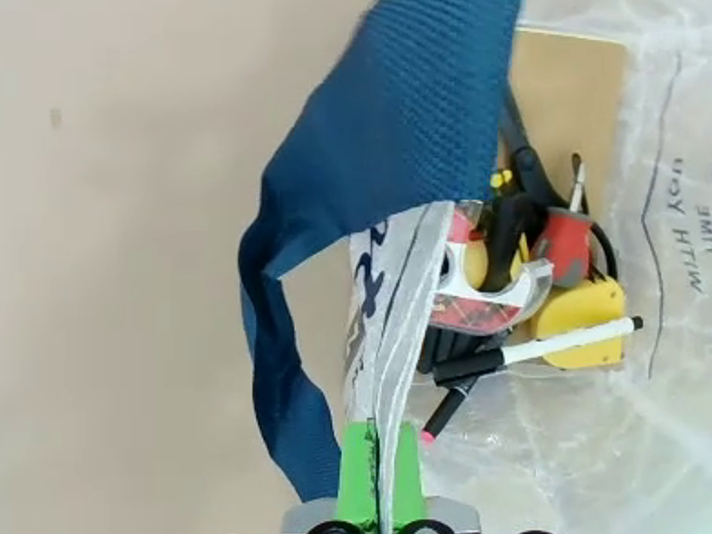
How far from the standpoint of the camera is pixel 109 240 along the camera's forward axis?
0.39 m

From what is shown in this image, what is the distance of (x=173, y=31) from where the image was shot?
0.38 meters

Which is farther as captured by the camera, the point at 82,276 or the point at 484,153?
the point at 82,276

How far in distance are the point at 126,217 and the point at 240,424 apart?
14.9 centimetres

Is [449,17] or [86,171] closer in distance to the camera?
[449,17]

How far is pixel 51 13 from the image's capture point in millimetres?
374

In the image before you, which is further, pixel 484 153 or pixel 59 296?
pixel 59 296

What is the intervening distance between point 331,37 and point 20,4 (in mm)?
208

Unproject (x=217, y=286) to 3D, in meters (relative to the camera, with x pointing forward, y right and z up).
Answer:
(0.399, -0.086, -0.011)

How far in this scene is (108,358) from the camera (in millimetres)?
397

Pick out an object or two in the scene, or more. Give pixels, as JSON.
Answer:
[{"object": "white marker", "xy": [563, 344]}]

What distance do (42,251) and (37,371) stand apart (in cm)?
7.8

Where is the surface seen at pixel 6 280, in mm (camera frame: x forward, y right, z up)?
(386, -228, -4)

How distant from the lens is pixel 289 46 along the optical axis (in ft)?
1.28

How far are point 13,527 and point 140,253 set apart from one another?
0.723 feet

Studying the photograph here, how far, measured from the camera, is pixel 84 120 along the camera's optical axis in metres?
0.38

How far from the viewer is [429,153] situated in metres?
0.12

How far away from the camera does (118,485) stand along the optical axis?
1.325 feet
